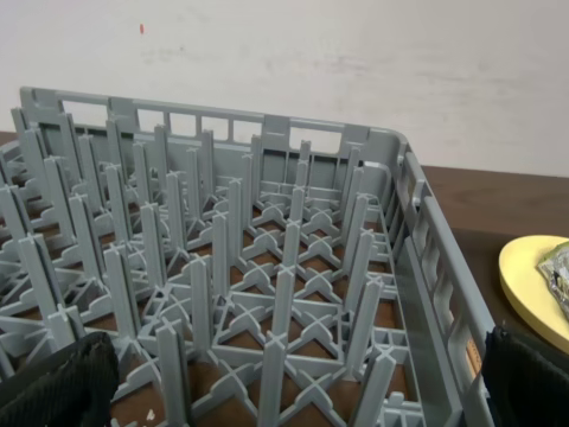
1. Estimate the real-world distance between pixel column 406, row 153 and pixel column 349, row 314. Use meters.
~0.195m
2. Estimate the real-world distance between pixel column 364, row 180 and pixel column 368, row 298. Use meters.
~0.265m
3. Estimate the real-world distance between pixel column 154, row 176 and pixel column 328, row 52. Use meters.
~0.290m
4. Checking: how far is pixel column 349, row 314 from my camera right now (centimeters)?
~30.4cm
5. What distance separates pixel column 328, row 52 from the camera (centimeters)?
~53.5cm
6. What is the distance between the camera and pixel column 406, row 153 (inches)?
~16.1in
